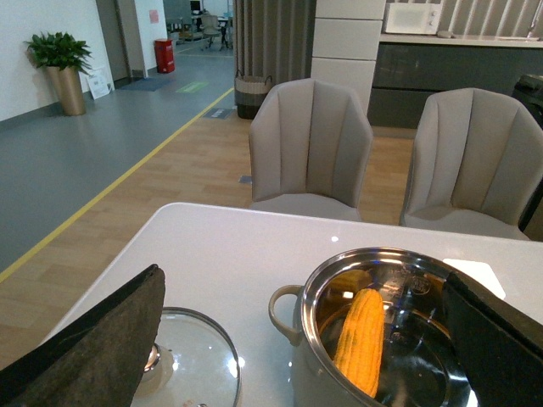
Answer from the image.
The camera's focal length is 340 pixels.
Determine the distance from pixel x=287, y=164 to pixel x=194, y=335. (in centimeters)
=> about 102.7 cm
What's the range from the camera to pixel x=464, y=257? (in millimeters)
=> about 690 mm
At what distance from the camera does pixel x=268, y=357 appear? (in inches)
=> about 19.1 in
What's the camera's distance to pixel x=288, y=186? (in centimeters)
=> about 149.5 cm
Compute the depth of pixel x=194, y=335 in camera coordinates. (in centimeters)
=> about 51.5 cm
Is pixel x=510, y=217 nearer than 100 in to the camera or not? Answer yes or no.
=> yes
